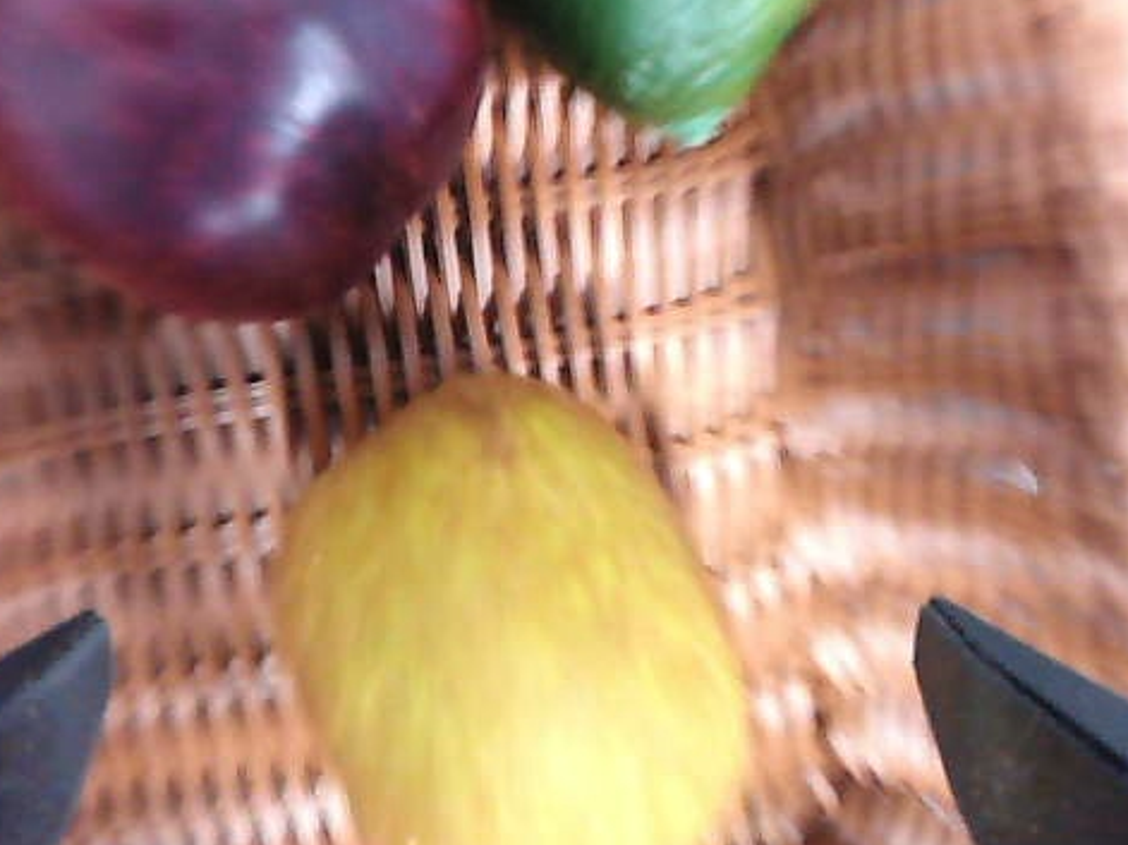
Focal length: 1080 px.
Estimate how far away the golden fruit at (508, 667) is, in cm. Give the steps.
Physical size ≈ 5.4 cm
Edge pixels: (324, 755), (707, 574)
Size in the image = √((707 − 324)² + (755 − 574)²) = 424 px
Depth = focal length × physical size / size in the image = 1080 × 5.4 / 424 = 13.8 cm
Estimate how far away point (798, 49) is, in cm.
16.0
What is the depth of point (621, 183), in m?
0.17
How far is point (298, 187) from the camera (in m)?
0.11
